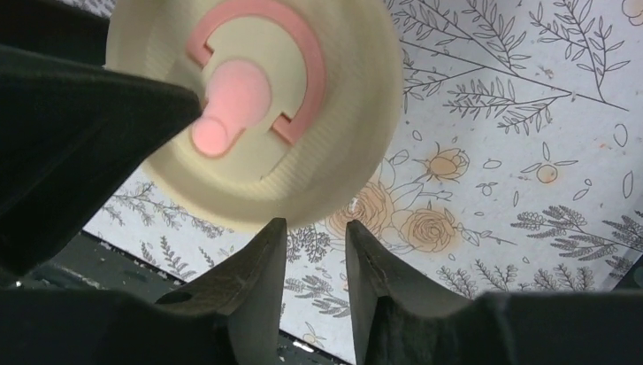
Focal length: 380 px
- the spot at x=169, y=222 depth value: 26 cm
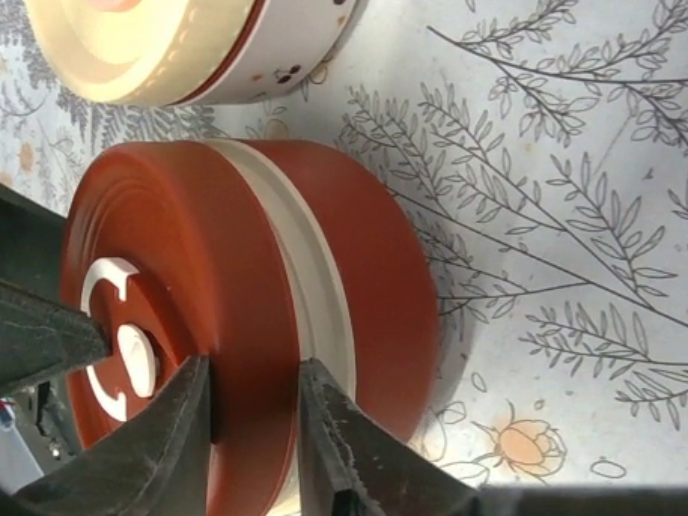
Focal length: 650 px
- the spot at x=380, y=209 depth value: 18 cm
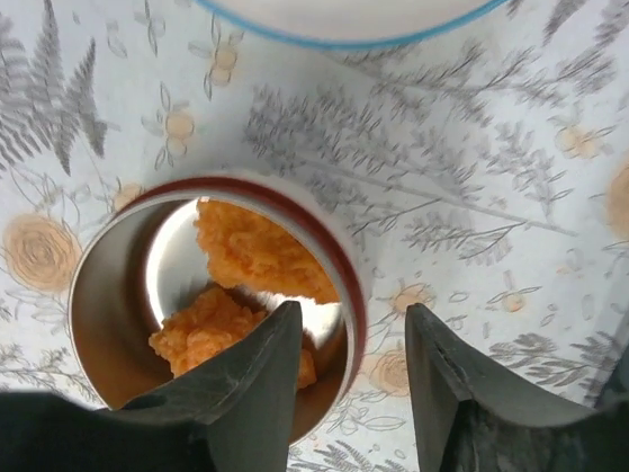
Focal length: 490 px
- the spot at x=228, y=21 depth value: 21 cm
